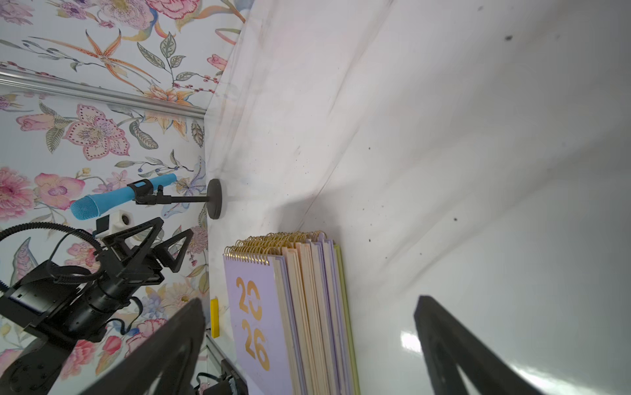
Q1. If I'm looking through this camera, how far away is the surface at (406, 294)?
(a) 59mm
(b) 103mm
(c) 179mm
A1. (c) 179mm

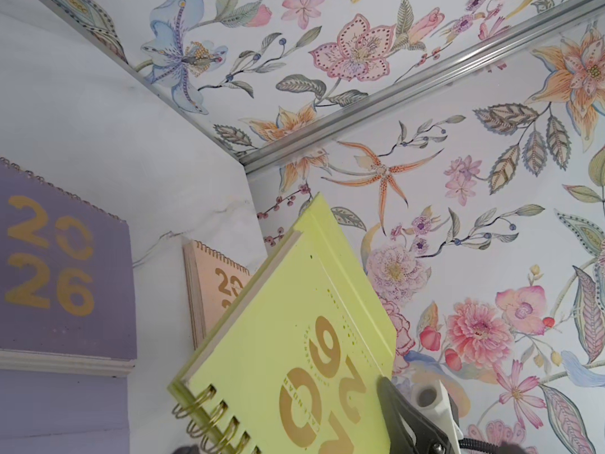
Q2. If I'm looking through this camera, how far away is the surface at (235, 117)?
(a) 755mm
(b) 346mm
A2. (a) 755mm

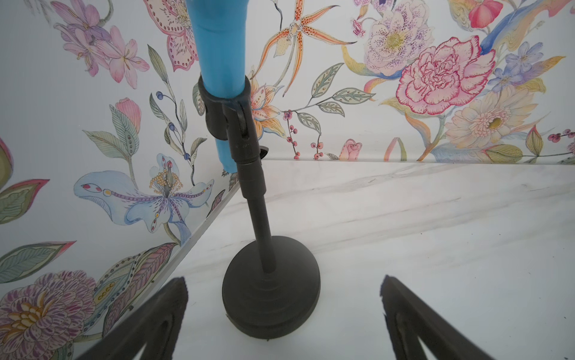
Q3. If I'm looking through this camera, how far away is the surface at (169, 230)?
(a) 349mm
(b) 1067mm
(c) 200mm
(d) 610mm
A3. (a) 349mm

